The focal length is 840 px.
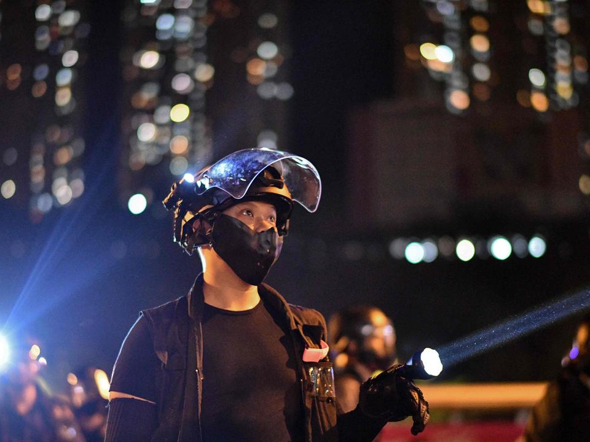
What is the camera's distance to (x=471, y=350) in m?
3.50

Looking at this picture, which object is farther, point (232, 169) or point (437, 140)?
point (437, 140)

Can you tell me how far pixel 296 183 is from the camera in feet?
11.0

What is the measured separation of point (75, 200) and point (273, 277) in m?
17.4

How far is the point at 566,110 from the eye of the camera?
137ft

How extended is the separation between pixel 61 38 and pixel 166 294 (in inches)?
802

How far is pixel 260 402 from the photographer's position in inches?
114

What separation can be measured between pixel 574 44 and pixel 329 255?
25.2 metres

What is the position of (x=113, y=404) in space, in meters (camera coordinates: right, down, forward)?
(-0.60, 0.61, 2.76)

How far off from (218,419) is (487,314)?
29.5 meters

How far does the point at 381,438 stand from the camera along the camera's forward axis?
15.9ft

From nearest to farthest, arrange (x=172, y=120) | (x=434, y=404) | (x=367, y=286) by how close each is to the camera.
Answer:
1. (x=434, y=404)
2. (x=367, y=286)
3. (x=172, y=120)

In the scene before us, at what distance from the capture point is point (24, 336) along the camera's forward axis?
20.6 ft

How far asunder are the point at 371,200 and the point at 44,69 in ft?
61.6

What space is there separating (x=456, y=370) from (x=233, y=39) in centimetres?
4449

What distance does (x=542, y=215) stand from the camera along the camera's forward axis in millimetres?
37287

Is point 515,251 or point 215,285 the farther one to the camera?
point 515,251

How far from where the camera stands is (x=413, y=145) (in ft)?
125

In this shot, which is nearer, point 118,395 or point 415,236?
point 118,395

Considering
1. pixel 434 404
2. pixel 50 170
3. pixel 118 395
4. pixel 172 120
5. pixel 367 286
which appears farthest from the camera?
pixel 172 120

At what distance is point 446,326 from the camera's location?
101 ft

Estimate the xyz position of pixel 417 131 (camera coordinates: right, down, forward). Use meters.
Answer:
(5.60, -4.11, 38.16)

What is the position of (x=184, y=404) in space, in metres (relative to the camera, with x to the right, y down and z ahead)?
(-0.37, 0.61, 2.78)
